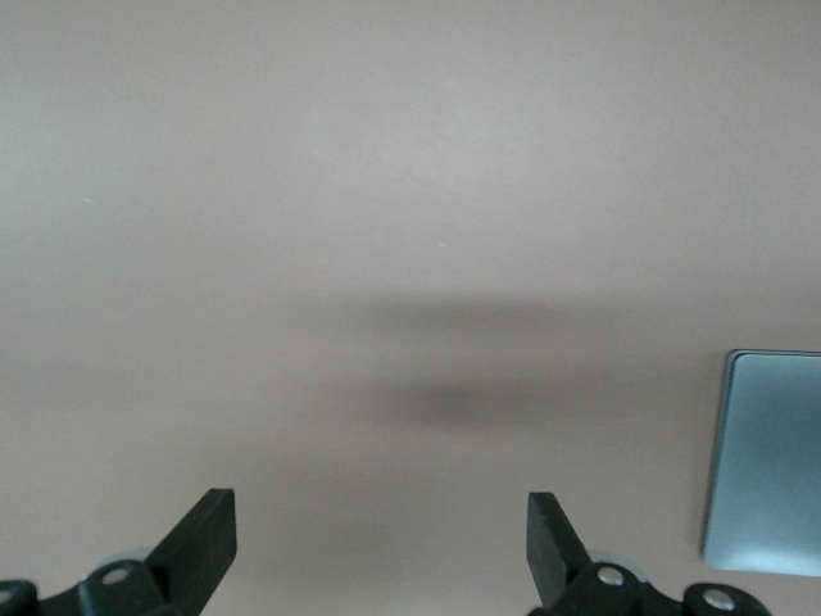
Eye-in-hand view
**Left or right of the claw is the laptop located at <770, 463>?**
From what I can see, right.

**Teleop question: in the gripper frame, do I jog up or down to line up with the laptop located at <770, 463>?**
Move down.

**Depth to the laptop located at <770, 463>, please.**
I'd estimate 43.4 cm.

